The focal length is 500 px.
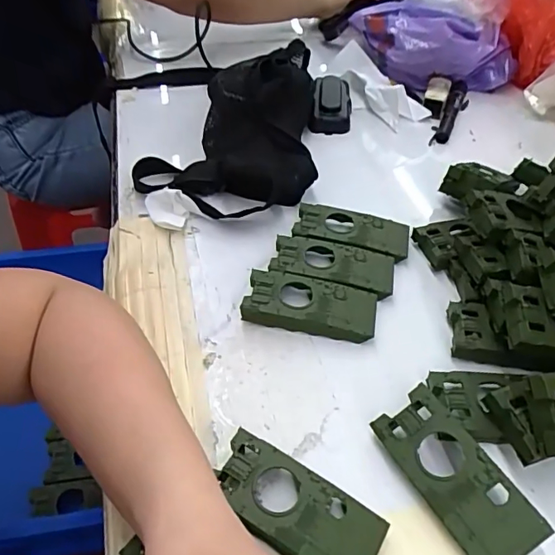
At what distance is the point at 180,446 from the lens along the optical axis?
24.1 centimetres

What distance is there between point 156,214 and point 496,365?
32.9 cm

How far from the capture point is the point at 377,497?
12.20 inches

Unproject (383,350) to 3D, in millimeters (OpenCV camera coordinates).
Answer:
(83, 58, 393)

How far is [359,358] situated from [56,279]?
23.1 centimetres

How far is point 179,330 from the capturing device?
0.39 meters

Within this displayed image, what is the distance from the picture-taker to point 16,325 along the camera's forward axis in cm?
29.9

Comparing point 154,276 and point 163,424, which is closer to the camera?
point 163,424

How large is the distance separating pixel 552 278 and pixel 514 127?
0.37m

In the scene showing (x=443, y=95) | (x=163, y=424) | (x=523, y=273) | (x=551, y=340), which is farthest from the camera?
(x=443, y=95)

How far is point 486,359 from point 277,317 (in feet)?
0.53

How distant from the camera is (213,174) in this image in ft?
1.61

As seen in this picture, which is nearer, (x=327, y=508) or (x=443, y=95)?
(x=327, y=508)

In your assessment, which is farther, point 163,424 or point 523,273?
point 523,273

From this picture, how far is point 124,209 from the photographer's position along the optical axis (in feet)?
1.63

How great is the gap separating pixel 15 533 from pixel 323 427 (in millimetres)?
296

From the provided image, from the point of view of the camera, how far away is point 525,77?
26.60 inches

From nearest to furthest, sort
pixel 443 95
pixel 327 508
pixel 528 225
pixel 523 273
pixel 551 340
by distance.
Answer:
pixel 327 508 → pixel 551 340 → pixel 523 273 → pixel 528 225 → pixel 443 95

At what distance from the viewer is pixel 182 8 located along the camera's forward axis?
2.177 feet

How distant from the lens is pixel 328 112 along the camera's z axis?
58.9cm

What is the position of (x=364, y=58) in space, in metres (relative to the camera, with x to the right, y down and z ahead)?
(0.119, -0.301, 0.688)

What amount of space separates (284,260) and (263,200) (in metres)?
0.11

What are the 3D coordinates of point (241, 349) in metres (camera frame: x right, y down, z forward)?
(-0.028, 0.055, 0.386)
